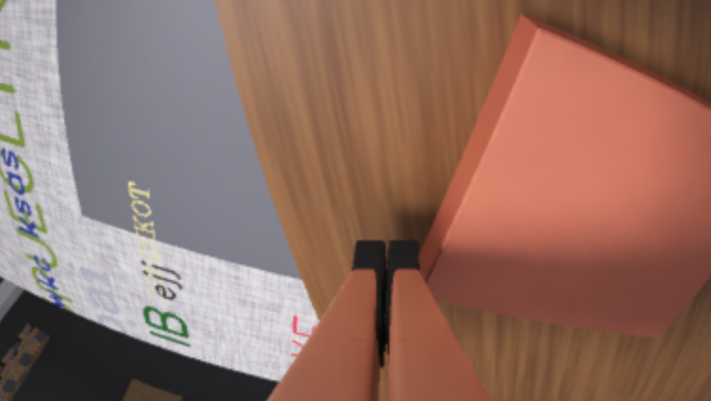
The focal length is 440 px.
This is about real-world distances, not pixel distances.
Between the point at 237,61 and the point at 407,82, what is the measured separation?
0.176ft

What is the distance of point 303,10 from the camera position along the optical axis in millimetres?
117

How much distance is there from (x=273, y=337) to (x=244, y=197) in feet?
0.271

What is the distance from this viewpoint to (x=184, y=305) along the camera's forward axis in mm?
202

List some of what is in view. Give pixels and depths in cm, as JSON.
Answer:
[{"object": "box", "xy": [594, 191], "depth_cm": 11.4}]

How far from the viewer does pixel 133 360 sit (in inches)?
75.47

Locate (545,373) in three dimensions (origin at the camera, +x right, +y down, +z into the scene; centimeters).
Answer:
(9.6, 9.3, 20.0)

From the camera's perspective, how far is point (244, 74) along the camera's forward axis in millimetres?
130

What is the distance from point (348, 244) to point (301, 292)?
0.119ft

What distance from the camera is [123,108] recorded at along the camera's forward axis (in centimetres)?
14.4

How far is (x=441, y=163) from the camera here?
0.139m

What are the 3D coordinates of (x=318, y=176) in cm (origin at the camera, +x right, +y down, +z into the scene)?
(-1.3, -0.8, 14.8)

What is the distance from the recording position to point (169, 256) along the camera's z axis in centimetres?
18.4

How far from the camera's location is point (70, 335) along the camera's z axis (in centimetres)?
193.3
